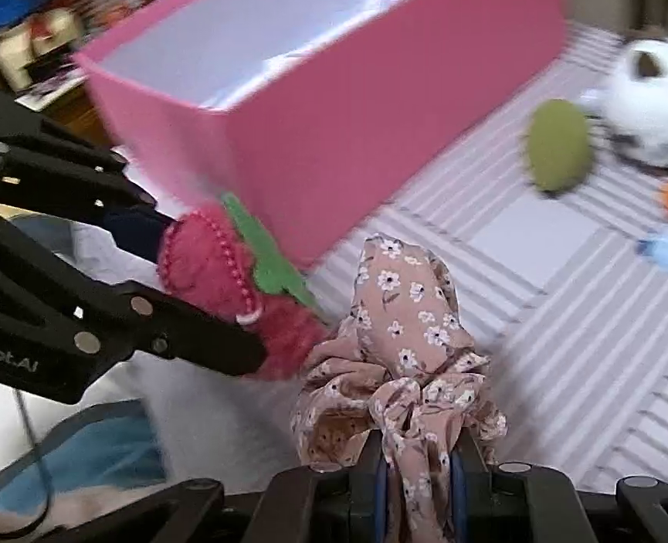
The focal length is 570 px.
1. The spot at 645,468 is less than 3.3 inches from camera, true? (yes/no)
no
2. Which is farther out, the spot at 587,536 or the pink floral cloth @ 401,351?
It would be the pink floral cloth @ 401,351.
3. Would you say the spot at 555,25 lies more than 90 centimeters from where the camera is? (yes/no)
no
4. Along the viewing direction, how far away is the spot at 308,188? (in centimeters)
I'd estimate 28.8 centimeters.
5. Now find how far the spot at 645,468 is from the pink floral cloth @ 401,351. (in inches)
Close to 5.1 inches.
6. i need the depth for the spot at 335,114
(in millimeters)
It's about 276 millimeters away.
